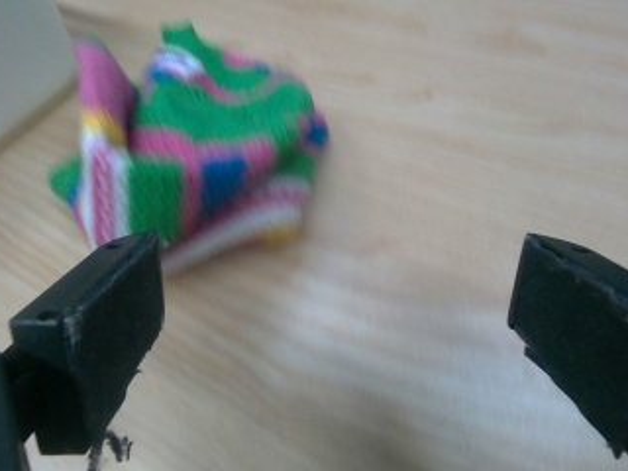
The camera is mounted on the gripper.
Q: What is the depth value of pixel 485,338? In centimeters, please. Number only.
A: 16.0
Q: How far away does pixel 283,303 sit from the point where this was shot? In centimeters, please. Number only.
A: 16.9
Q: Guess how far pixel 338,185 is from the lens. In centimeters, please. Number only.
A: 20.3
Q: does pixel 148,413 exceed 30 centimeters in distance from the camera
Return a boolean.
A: false
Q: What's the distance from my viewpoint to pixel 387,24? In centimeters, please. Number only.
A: 28.0
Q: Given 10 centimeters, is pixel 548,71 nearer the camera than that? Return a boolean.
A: false
